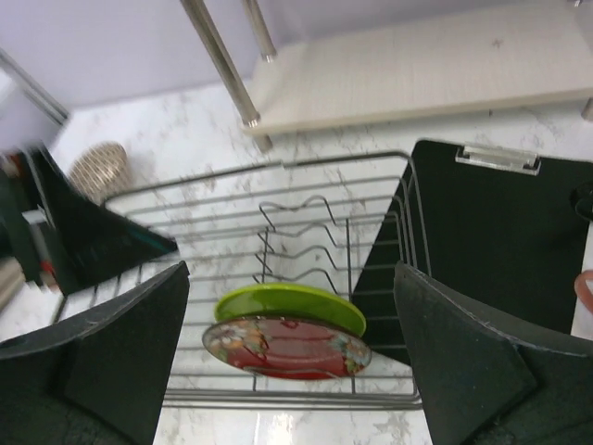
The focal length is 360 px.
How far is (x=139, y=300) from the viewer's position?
4.08 inches

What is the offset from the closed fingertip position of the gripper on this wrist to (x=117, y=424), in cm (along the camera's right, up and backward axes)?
(-4.2, -2.9, 6.0)

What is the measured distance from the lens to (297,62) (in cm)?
60.1

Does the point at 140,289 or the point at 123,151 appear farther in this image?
the point at 123,151

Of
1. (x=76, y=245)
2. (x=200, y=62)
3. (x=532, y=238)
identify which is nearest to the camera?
(x=76, y=245)

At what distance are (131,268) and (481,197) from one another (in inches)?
16.02

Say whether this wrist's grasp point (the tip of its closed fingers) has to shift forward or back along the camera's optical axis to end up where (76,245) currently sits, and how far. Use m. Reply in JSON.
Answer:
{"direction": "forward", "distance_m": 0.091}

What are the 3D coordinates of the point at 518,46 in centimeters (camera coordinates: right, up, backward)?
(30.1, 23.8, -48.2)

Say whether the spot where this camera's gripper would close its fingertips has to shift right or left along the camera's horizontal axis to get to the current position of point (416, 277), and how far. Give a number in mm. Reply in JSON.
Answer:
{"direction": "right", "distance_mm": 44}

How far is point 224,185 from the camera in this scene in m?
0.592

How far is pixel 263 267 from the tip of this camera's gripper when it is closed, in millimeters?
344

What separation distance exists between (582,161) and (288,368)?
0.429 metres

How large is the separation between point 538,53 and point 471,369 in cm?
53.5

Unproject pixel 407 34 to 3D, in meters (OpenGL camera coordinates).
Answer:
(0.175, 0.293, -0.558)

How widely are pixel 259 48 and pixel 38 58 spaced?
1.642 feet

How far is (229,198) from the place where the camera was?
56.6cm

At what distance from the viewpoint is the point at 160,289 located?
0.390 ft

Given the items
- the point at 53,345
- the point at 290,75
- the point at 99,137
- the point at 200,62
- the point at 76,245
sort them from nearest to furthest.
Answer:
1. the point at 53,345
2. the point at 76,245
3. the point at 290,75
4. the point at 200,62
5. the point at 99,137

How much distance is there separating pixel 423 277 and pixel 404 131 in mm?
465

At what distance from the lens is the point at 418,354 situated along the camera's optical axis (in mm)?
121

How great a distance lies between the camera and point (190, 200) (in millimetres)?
598

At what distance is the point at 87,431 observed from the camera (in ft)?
0.254

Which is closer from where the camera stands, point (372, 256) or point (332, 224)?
point (372, 256)

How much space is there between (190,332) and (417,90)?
445 millimetres

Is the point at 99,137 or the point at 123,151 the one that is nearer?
the point at 123,151

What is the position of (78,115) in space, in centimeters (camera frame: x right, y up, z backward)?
(-51.4, 25.6, -85.0)

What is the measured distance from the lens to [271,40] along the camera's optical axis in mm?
618
